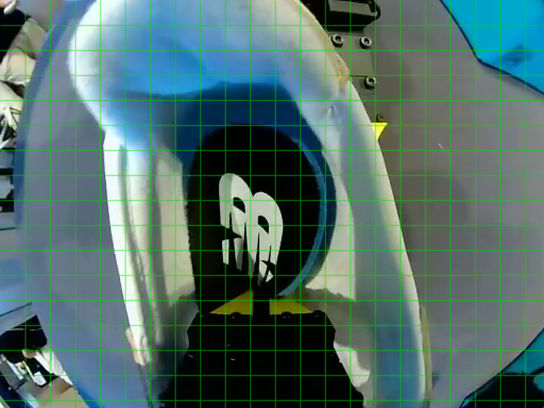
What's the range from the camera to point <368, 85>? approximately 0.083 meters
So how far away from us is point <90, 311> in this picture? approximately 0.155 meters
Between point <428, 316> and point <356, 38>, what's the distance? approximately 0.191 meters
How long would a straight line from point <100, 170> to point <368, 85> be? approximately 0.200 meters
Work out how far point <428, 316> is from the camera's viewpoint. approximately 0.128 meters
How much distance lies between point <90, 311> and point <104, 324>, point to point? approximately 0.022 meters
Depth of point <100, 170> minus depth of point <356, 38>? approximately 0.070 meters
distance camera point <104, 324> approximately 0.153 meters
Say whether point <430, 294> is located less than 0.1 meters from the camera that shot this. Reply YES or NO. NO
